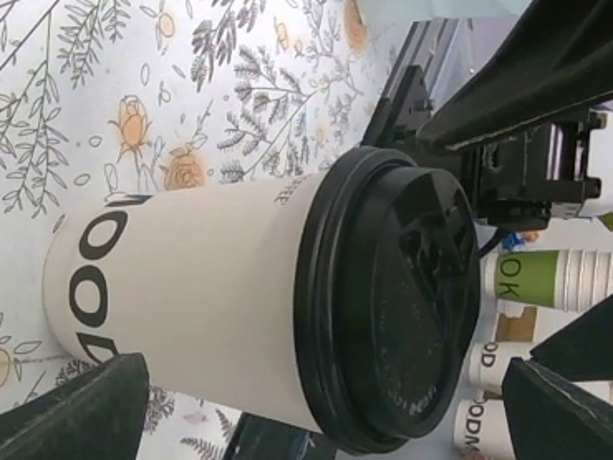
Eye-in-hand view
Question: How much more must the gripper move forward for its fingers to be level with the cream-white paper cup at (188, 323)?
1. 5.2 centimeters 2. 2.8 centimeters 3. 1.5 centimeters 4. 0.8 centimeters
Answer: 2. 2.8 centimeters

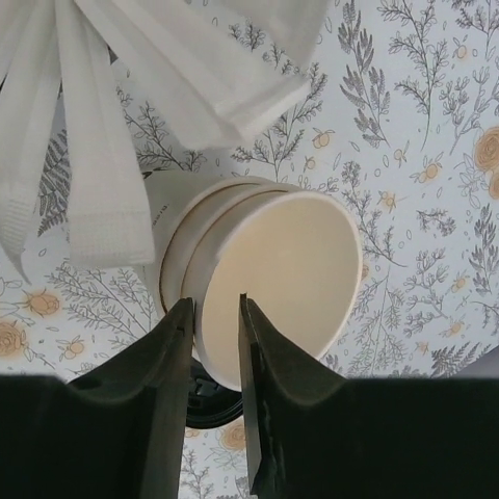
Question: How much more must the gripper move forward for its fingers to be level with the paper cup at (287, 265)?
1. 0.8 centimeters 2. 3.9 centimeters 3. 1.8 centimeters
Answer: 2. 3.9 centimeters

